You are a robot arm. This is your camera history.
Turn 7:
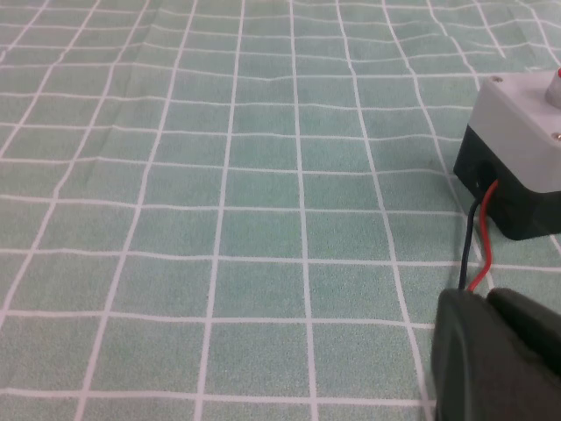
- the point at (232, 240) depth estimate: 294 mm
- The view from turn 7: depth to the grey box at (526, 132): 273 mm
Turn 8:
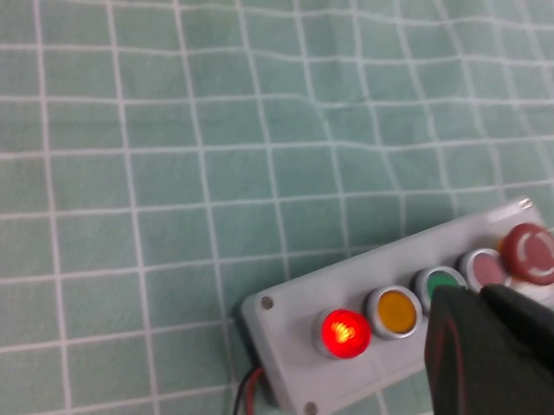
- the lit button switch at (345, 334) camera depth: 259 mm
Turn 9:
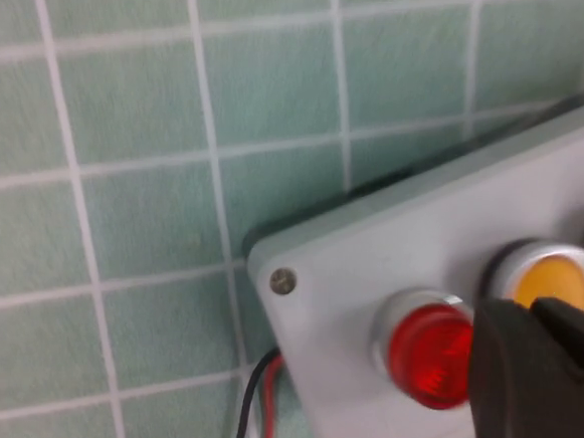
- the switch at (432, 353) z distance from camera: 145 mm
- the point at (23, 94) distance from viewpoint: 201 mm
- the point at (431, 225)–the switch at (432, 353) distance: 34 mm
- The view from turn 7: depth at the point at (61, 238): 293 mm
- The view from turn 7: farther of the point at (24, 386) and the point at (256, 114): the point at (256, 114)
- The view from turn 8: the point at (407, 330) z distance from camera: 276 mm
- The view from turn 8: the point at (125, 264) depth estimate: 323 mm
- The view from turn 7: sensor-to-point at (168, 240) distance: 293 mm
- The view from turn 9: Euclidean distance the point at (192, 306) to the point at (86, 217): 48 mm
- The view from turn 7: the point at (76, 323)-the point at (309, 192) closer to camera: the point at (76, 323)
